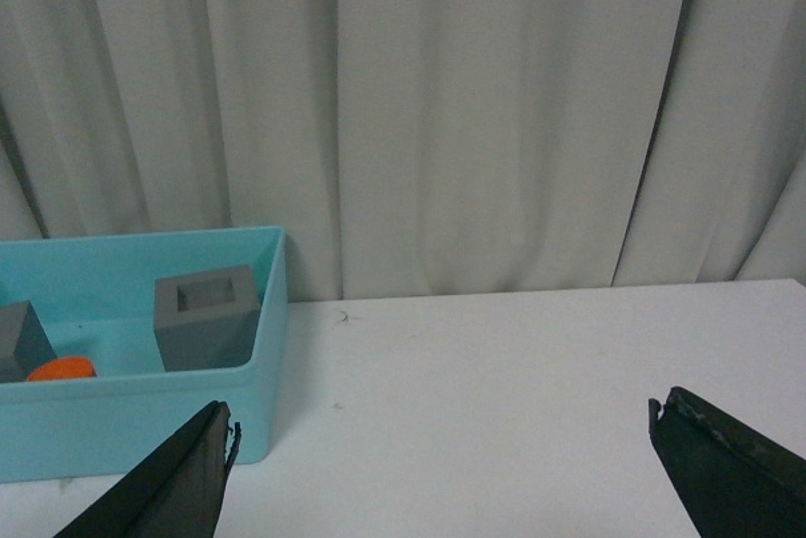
**Question:** Tell me the up/down offset of the box at pixel [0, 414] relative to the end effector's line of sight in the wrist image.
**Answer:** Down: 18.6 cm

**Question:** If we only count the gripper's forward direction, how far is the box at pixel [0, 414] from the fingertips?
**Answer:** 19.1 cm

**Question:** On which side, left or right, of the fingers is the box at pixel [0, 414]?
**Answer:** Left

